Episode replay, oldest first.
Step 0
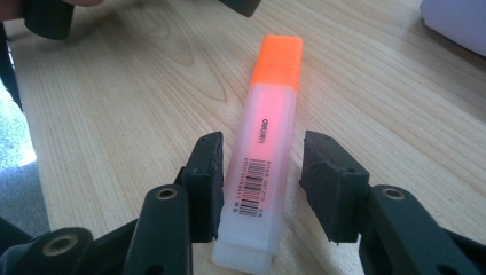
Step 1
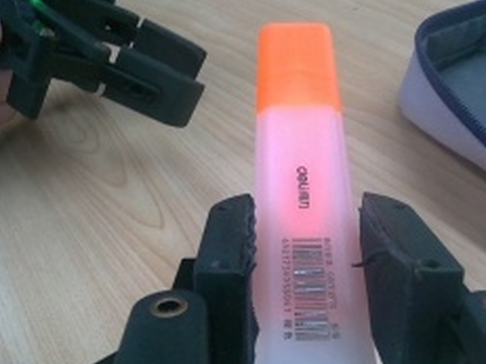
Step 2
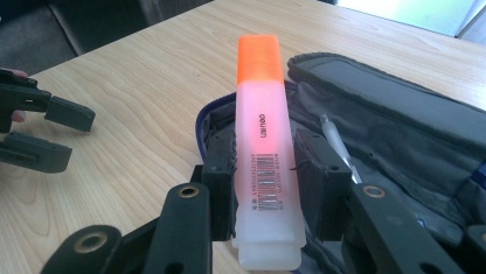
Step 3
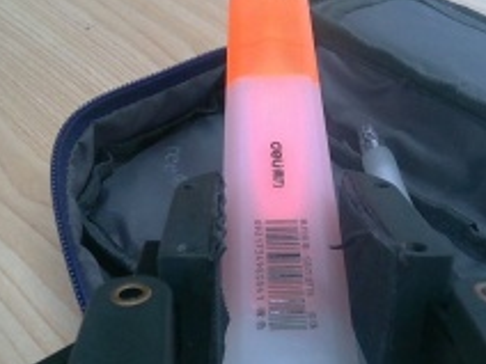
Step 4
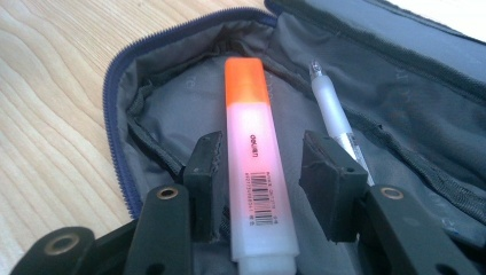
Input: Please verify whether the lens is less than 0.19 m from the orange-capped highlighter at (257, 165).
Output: Yes.
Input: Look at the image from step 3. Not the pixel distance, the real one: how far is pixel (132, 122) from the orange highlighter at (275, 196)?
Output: 0.104 m.
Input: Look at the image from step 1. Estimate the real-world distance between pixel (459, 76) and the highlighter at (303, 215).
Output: 0.181 m.
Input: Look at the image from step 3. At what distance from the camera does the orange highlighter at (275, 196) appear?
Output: 0.102 m.
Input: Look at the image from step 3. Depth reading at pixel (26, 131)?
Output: 0.227 m.
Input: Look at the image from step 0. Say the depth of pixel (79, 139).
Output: 0.132 m.
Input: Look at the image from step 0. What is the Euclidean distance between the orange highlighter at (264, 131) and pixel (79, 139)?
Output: 0.100 m.
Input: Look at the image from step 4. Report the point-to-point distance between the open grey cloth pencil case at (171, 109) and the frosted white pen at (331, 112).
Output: 0.090 m.
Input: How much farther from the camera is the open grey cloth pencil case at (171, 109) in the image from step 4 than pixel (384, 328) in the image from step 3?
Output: 0.067 m.
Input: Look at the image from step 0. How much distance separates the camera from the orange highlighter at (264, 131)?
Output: 0.108 m.
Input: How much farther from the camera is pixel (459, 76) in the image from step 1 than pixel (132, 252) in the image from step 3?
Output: 0.070 m.
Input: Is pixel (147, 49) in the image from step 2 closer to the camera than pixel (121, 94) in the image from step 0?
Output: No.
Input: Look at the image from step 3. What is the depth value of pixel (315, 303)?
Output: 0.089 m.
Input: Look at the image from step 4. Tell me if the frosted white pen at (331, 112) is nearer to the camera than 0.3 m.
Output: Yes.
